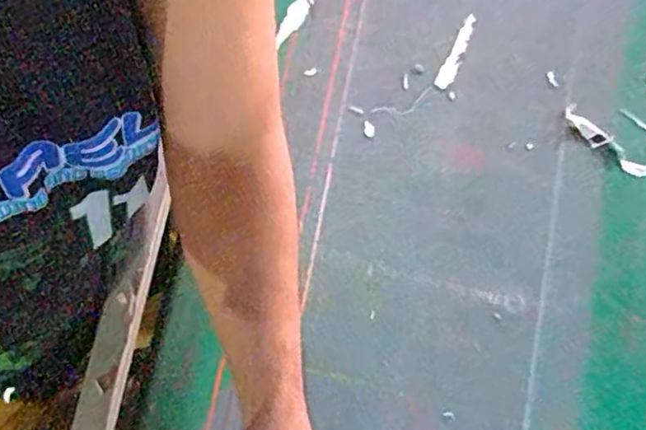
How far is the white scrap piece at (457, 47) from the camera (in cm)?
60.6
